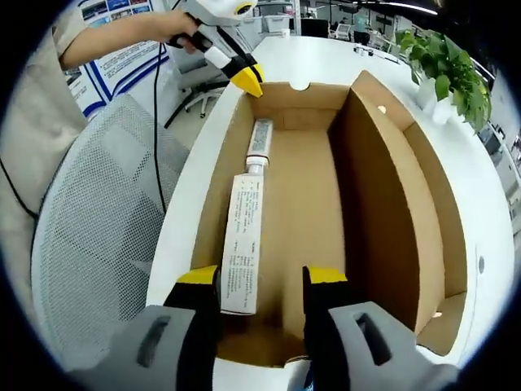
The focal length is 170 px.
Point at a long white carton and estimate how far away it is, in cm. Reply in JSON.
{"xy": [241, 254], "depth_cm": 11.9}
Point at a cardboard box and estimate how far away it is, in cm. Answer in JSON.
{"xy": [361, 204], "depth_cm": 17.0}
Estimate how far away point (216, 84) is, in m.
1.834
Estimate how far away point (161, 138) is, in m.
0.234
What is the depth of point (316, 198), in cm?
20.2
